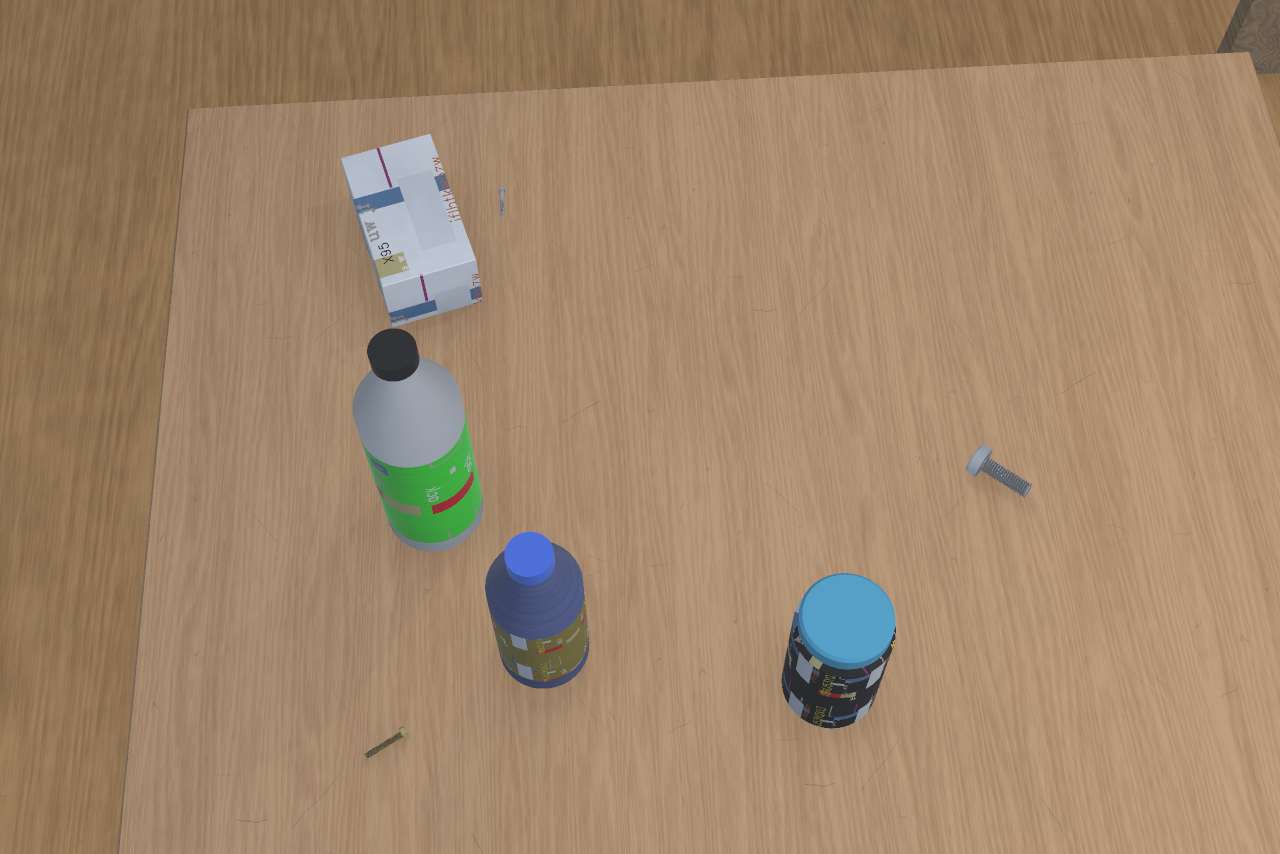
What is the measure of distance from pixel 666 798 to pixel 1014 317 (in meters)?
0.461

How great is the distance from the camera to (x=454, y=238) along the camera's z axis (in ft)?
3.952

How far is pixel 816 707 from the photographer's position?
1.043 metres

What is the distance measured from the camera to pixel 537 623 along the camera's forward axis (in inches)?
39.25

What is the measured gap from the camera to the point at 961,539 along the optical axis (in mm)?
1144

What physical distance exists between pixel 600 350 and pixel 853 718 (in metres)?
0.343

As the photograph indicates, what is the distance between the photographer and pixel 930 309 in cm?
123.8

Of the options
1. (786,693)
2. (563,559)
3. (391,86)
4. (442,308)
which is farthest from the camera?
(391,86)

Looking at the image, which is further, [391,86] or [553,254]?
[391,86]

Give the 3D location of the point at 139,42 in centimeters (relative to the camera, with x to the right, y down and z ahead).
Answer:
(-79.2, -60.9, 254.5)

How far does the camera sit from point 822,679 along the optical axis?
99.8cm

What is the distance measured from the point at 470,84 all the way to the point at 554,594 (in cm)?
164.8

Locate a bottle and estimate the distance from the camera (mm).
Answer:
(538, 611), 992 mm

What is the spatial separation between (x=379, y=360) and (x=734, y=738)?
1.146ft

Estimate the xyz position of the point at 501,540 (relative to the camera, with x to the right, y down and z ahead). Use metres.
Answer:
(-0.099, 0.081, 1.147)

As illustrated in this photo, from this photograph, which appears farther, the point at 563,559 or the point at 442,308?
the point at 442,308

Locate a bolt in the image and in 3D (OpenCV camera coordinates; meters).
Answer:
[996,471], at (0.256, 0.032, 1.153)

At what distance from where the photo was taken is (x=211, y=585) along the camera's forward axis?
3.714ft

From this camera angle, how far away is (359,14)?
2.569m
